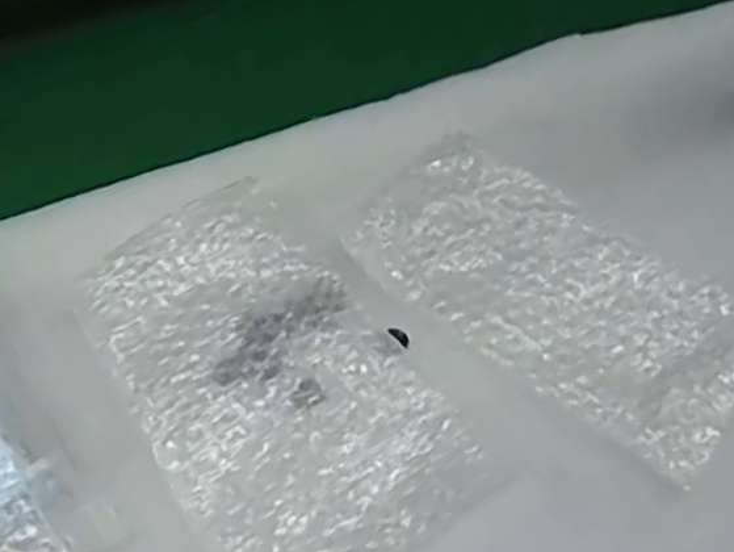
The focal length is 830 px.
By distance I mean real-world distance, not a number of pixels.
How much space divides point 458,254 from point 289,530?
0.165 meters

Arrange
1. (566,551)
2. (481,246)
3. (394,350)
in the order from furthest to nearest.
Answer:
(481,246), (394,350), (566,551)

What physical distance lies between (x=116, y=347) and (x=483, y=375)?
0.176 m

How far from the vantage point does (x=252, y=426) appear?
39.6 cm

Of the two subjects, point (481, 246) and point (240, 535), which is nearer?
point (240, 535)

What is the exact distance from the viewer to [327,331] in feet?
1.337

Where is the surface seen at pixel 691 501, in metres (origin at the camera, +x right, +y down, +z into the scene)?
(0.146, 0.101, 0.369)

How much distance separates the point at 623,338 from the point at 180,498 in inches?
8.83

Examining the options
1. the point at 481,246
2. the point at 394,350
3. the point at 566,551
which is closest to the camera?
the point at 566,551

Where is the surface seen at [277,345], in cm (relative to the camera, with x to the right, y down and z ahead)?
(-4.2, 3.3, 41.3)

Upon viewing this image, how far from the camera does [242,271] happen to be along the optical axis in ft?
1.430

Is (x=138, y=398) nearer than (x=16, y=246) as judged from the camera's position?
Yes

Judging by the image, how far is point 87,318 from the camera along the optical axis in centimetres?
42.7

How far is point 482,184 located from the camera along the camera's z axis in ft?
1.531

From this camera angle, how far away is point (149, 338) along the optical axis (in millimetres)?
421

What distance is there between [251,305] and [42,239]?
13.1 centimetres

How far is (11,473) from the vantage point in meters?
0.354

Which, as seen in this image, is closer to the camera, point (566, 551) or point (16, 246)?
point (566, 551)

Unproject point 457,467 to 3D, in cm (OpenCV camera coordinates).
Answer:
(4.0, 8.2, 36.4)

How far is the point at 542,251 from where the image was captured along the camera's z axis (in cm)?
44.8

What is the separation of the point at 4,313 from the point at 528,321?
0.874 feet

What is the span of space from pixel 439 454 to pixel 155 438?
129 mm

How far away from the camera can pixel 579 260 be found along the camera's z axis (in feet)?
1.456
